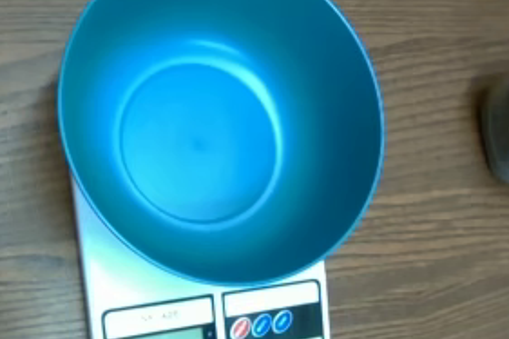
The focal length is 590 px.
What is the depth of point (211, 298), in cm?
35.9
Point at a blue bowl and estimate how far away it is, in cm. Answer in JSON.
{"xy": [221, 109], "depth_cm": 35.2}
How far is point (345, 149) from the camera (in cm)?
33.1
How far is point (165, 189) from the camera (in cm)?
33.8
